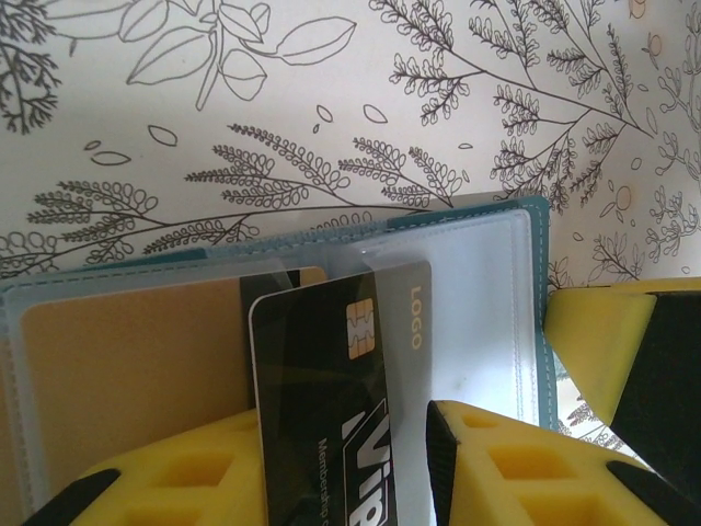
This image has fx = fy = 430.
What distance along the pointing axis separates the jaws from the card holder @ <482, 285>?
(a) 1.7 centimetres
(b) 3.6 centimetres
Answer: b
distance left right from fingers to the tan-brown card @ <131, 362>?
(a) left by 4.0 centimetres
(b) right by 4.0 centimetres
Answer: a
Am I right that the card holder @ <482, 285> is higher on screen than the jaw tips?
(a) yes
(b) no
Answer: a
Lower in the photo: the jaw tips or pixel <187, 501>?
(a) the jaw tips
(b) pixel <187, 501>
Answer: b
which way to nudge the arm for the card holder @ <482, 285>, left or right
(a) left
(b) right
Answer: b
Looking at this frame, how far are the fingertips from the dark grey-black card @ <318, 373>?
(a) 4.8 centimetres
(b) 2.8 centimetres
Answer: b
